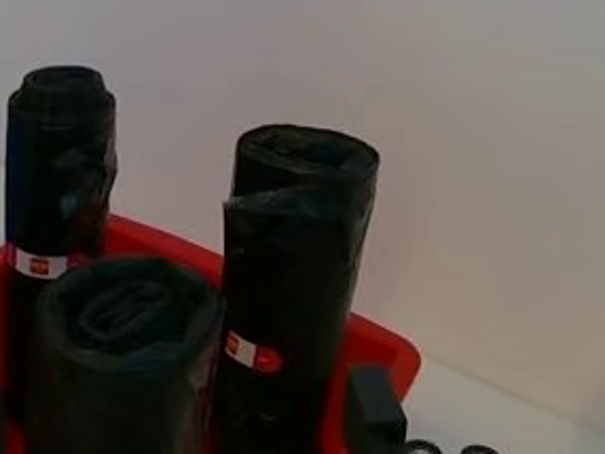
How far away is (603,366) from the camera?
0.433 metres

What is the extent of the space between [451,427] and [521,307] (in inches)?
2.67

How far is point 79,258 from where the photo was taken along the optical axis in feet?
1.026

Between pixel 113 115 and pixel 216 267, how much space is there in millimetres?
97

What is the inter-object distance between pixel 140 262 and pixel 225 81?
263mm

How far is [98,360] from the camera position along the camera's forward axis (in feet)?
0.566

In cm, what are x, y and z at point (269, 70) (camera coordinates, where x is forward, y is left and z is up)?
(43.5, 1.7, 8.2)

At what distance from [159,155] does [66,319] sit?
1.036ft

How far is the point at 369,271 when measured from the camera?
0.465 m

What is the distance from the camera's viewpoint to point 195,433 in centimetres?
19.8

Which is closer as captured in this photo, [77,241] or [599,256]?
[77,241]

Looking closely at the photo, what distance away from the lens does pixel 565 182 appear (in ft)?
1.313

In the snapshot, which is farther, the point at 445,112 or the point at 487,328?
the point at 487,328

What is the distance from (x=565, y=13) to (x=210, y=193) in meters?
0.215

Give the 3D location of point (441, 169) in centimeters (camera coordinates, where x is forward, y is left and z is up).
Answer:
(42.2, -6.6, 2.9)

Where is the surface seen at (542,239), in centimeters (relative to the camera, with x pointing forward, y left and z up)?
(41.6, -11.0, -0.5)

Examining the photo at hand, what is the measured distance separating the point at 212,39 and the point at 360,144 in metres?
0.188

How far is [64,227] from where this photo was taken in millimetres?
299

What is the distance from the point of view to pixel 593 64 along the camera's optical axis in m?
0.372

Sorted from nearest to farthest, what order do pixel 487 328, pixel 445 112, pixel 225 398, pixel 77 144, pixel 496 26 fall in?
pixel 77 144 < pixel 225 398 < pixel 496 26 < pixel 445 112 < pixel 487 328

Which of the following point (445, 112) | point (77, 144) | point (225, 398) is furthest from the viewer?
point (445, 112)

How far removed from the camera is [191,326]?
0.617 feet

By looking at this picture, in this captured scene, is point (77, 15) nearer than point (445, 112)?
No
